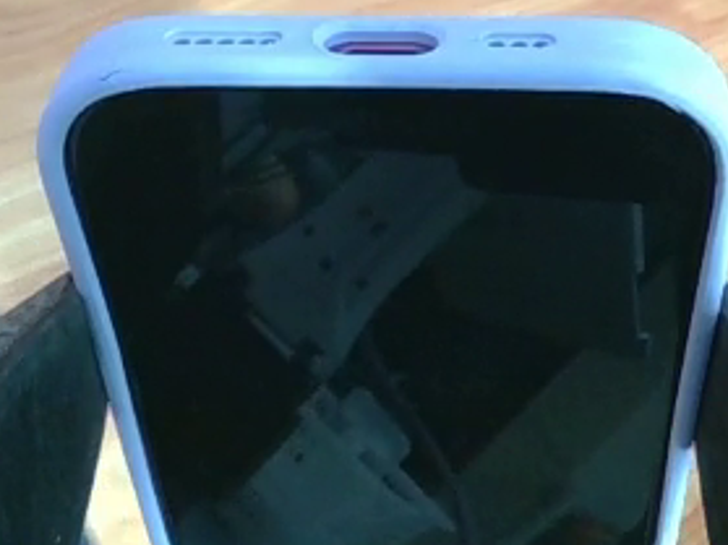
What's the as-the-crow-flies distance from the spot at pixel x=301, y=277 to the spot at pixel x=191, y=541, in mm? Approximately 51 mm
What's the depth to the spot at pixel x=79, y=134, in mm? Approximately 121 mm
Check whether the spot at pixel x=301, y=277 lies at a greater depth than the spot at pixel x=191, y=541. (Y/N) N
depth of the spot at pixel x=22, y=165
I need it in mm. Approximately 293 mm
